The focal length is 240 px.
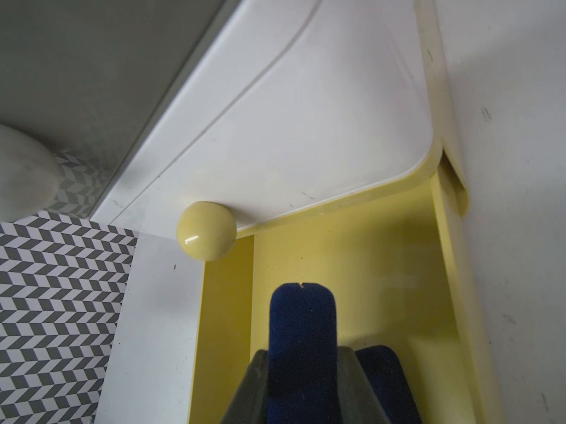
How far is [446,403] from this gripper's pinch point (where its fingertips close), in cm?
8.7

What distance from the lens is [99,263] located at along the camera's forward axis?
0.62 metres

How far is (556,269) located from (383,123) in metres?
0.11

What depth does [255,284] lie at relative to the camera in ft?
0.78

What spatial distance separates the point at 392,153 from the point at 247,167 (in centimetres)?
4.9

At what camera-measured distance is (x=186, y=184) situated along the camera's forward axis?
10.2 cm

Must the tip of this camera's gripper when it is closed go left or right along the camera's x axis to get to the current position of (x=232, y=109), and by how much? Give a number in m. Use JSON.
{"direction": "left", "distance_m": 0.021}

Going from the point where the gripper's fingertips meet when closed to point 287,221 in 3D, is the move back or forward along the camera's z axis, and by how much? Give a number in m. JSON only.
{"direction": "forward", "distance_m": 0.044}

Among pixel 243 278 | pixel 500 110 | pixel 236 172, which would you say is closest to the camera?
pixel 236 172

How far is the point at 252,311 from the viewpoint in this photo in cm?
22.5

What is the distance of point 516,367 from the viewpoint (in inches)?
4.03

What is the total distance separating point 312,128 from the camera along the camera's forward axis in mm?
67

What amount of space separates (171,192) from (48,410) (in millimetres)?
726

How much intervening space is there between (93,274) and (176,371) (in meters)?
0.44

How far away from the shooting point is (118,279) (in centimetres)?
63.5

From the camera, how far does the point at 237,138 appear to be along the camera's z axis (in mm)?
73

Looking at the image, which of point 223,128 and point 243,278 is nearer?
point 223,128

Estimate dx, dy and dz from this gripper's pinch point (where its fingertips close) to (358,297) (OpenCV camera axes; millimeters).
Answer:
(45, 1, 69)

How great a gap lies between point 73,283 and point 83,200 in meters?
0.62

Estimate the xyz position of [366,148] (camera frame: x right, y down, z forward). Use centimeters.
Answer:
(2.6, -1.8, 7.4)

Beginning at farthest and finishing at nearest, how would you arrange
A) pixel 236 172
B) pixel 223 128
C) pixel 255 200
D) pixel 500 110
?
pixel 500 110 → pixel 255 200 → pixel 236 172 → pixel 223 128

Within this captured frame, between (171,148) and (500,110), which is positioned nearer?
(171,148)

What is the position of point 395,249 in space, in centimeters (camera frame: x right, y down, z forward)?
(7.4, 2.3, 15.2)

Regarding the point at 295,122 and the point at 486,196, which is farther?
the point at 486,196

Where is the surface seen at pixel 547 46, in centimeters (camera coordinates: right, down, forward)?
(14.4, -8.5, 12.8)

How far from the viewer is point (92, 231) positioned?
0.62m

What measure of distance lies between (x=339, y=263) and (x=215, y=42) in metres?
0.16
